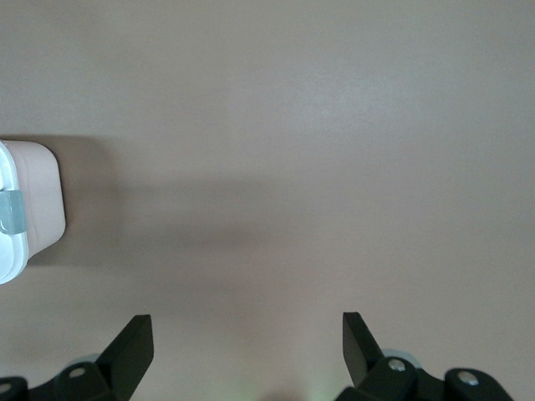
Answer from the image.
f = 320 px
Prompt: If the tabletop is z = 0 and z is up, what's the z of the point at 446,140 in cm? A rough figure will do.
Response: 0

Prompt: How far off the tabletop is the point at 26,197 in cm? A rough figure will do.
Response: 12

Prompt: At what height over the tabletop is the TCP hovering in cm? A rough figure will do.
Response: 44

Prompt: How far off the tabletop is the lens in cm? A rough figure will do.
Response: 59

